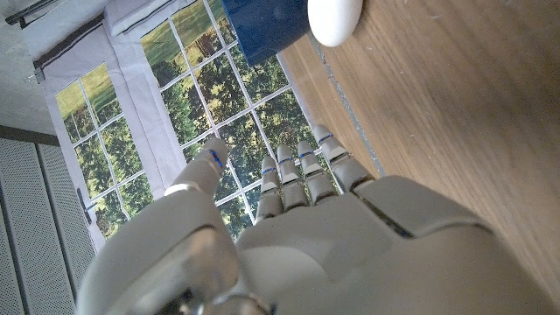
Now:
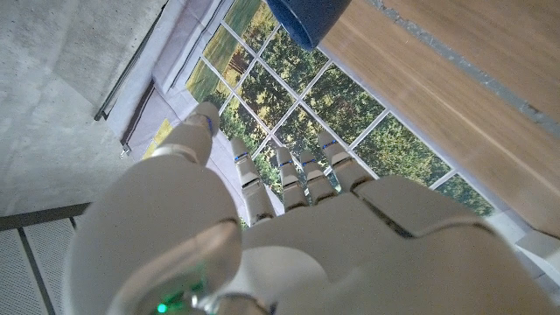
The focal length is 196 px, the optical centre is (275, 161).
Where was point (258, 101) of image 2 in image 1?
[213, 91]
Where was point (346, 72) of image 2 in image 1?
[299, 102]
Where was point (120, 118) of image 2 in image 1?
[43, 36]
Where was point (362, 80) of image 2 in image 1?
[309, 115]
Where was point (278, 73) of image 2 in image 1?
[241, 73]
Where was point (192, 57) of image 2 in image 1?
[158, 14]
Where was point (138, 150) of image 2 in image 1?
[55, 83]
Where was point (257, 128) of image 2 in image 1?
[203, 117]
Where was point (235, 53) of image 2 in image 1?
[206, 34]
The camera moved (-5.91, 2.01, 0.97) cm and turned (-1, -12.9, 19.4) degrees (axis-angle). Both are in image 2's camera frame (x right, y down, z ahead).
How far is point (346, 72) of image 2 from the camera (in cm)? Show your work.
Match in image 1: (299, 102)
Lens distortion: small, but non-square pixels can throw off triangulation
Depth by eye ≈ 53.1 cm
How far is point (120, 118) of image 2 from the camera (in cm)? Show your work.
Match in image 1: (43, 36)
Lens distortion: small, but non-square pixels can throw off triangulation
Depth by eye ≈ 89.2 cm
